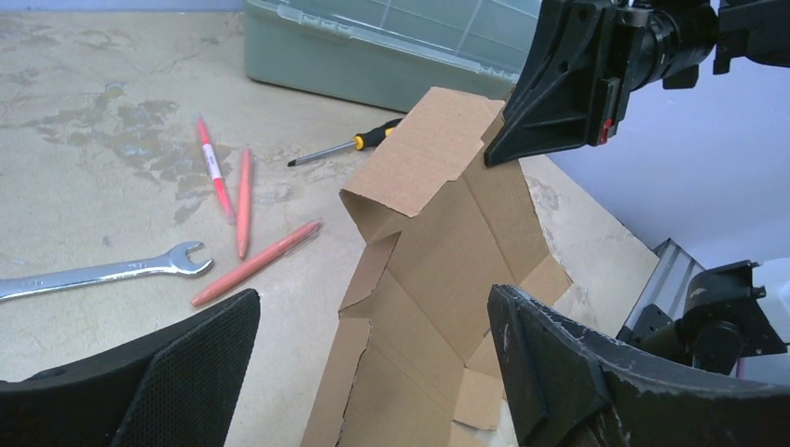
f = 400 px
Prompt: Which is closer to the gripper's fingertips, the cardboard near (440, 209) or the wrench near (171, 263)?
Response: The cardboard

